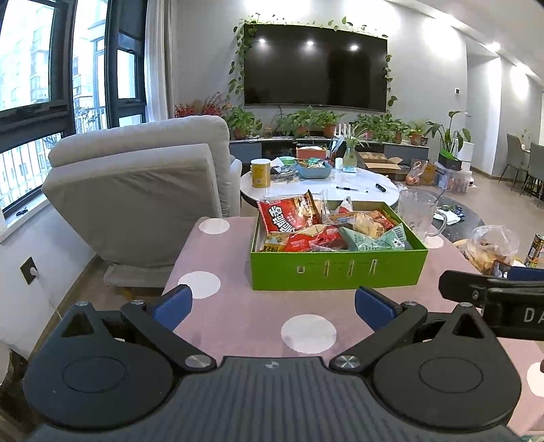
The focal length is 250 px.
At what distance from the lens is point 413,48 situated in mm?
2164

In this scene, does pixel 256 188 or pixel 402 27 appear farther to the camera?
pixel 402 27

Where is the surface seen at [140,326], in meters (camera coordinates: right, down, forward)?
(-0.044, 0.034, 0.073)

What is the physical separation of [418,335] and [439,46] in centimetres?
377.4

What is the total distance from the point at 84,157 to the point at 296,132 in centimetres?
224.7

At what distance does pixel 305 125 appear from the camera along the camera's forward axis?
248.4 cm

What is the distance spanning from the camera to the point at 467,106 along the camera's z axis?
2.691 metres

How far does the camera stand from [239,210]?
1.016 meters

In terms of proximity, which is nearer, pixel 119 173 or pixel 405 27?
pixel 119 173

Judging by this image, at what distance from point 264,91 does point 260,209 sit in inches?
92.44

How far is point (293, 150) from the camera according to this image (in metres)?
2.529

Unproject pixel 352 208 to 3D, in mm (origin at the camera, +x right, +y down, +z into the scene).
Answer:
(169, -40, 525)

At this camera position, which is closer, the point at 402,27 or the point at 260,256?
the point at 260,256

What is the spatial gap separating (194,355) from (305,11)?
9.988 ft

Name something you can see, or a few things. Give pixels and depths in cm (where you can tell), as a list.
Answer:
- green box (340, 269): 36.7 cm
- grey armchair (143, 190): 61.2 cm
- white coffee table (318, 188)
- red bag (282, 216): 48.0 cm
- glass mug (418, 214)
- mint-green packet (373, 243): 37.0 cm

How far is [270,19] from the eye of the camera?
2.010 meters

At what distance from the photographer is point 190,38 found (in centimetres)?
204.9

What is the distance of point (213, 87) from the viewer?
7.660 ft
